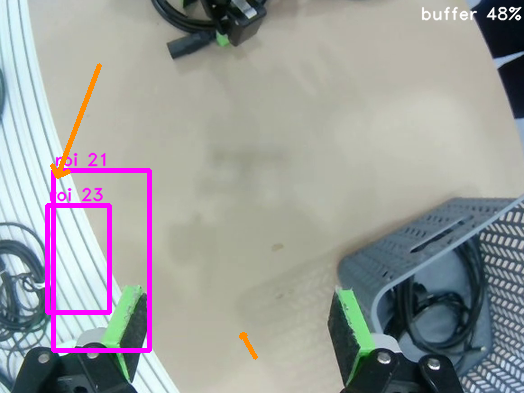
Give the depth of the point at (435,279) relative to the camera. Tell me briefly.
Approximately 37.9 centimetres.
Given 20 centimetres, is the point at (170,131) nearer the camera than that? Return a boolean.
false
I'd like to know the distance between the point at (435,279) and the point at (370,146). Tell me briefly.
Around 19.4 centimetres, point to point.
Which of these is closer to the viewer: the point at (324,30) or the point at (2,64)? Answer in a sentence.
The closer one is the point at (324,30).
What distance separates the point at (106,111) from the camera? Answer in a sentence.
It's roughly 33.7 centimetres from the lens.
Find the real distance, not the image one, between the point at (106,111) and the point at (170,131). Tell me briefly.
Roughly 8.1 centimetres.
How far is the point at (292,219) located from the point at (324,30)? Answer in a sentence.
I get 22.7 centimetres.
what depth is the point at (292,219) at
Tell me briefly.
Depth: 36.2 centimetres.
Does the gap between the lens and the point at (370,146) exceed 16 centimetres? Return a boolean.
true
